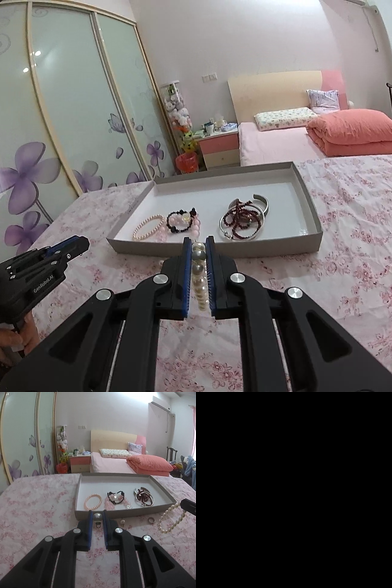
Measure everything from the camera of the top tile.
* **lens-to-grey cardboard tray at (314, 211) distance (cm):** 21
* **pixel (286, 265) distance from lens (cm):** 19
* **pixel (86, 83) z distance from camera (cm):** 106
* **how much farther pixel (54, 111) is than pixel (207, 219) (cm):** 50
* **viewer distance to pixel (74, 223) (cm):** 46
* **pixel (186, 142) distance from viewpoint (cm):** 218
